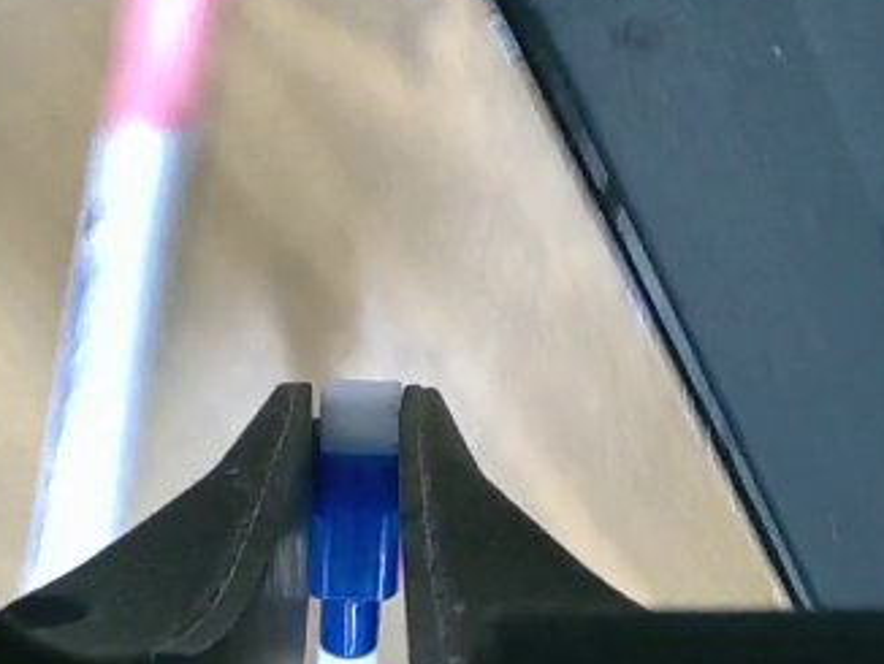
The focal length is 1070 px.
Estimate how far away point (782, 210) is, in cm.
18.8
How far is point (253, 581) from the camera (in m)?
0.083
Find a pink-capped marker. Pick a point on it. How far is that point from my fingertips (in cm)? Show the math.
Where the fingertips would meet: pixel (360, 410), depth ≈ 14.9 cm
Pink-capped marker: pixel (155, 98), depth ≈ 16.5 cm
Ahead = object depth − fingertip depth = 16.5 − 14.9 = 1.6 cm
Right of the fingertips ≈ -3.3 cm
Down from the fingertips ≈ -4.6 cm
Straight-line distance = √(ahead² + right² + down²) = √(1.6² + (-3.3)² + (-4.6)²) = 5.9 cm
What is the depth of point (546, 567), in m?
0.084
